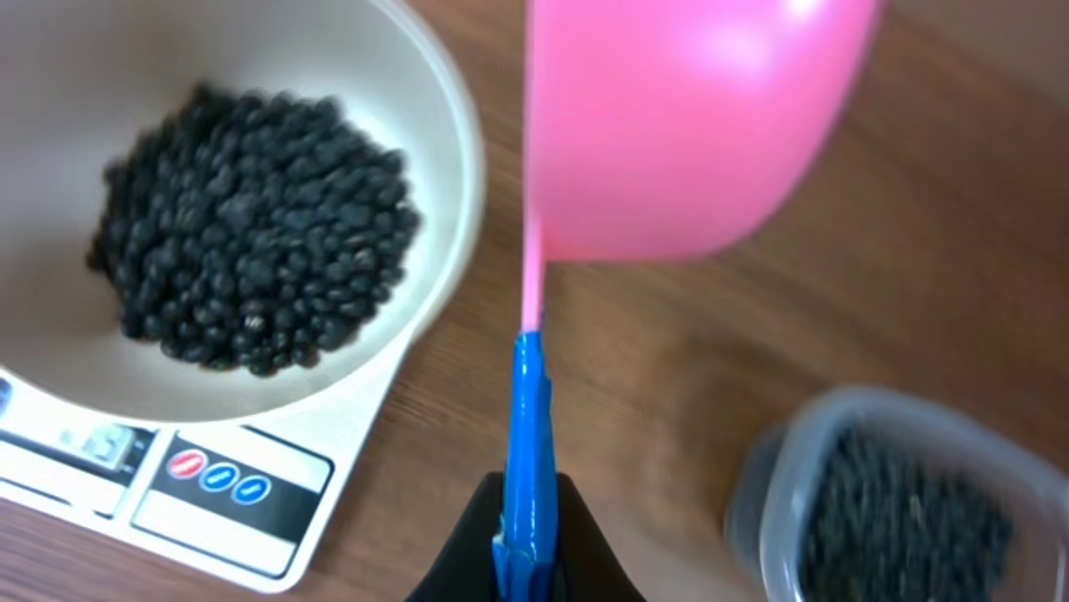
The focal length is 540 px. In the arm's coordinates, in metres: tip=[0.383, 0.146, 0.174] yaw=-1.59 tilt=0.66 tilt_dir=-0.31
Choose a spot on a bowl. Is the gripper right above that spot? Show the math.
Bowl: at (446, 159)
Where the gripper would land: (450, 439)
Gap right in the image: about -0.011 m
Gap up in the image: about 0.109 m
Image right, in the arm's axes = (cos(yaw), sin(yaw)) = (cos(-1.59), sin(-1.59)) = (-0.019, -1.000)
Image up, in the arm's axes = (-sin(yaw), cos(yaw)) = (1.000, -0.019)
Move = gap right * image right + gap up * image up = -0.011 * (-0.019, -1.000) + 0.109 * (1.000, -0.019) = (0.109, 0.009) m
Target = tip + move = (0.383, 0.146) + (0.109, 0.009) = (0.492, 0.155) m
Length of the move = sqrt(0.109^2 + 0.009^2) = 0.109 m
Lined up (within 0.02 m)? 0.109 >= 0.02, so no
